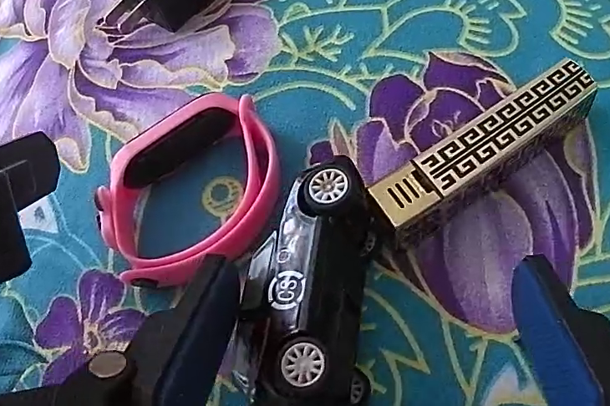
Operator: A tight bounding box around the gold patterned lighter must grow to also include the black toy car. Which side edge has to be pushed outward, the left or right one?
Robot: Left
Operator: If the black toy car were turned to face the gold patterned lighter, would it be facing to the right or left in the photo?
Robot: Right
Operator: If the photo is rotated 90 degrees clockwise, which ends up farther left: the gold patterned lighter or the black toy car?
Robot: The black toy car
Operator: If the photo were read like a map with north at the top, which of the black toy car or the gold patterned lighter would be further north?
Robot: The gold patterned lighter
